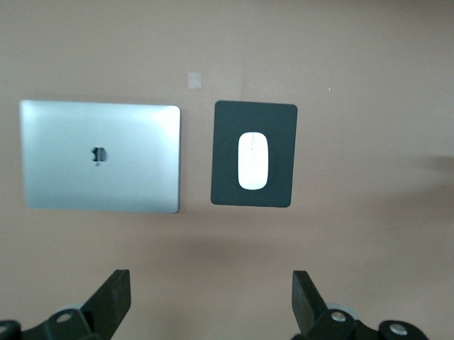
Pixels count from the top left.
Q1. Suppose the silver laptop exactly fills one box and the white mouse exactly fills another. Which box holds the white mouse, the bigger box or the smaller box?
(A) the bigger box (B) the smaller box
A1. B

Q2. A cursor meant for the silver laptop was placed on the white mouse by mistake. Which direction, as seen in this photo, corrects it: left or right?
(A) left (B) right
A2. A

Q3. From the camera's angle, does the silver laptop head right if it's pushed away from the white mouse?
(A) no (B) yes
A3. A

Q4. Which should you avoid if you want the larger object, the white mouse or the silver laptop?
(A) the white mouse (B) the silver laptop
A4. A

